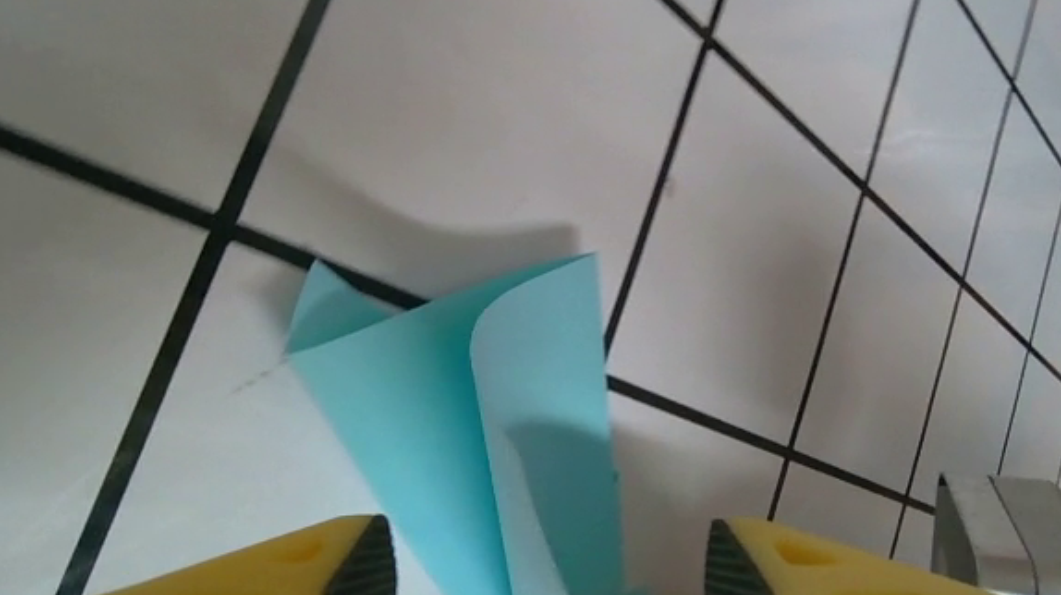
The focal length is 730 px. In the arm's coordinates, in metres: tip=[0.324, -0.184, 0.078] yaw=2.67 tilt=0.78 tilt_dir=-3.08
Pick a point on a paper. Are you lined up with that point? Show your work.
Paper: pixel (463, 400)
Where the gripper would land if lowered straight down: (326, 428)
Gap right in the picture ≈ 0.031 m
Gap up in the picture ≈ 0.001 m
Picture right, in the arm's axes = (cos(yaw), sin(yaw)) = (cos(2.67), sin(2.67)) = (-0.891, 0.454)
Picture up, in the arm's axes = (-sin(yaw), cos(yaw)) = (-0.454, -0.891)
Move = gap right · picture right + gap up · picture up = 0.031 · (-0.891, 0.454) + 0.001 · (-0.454, -0.891) = (-0.028, 0.013) m
Target = tip + move = (0.324, -0.184) + (-0.028, 0.013) = (0.296, -0.171) m
Length of the move = √((-0.028)² + 0.013²) = 0.031 m
Lined up (within 0.02 m)? 0.031 ≥ 0.02, so no
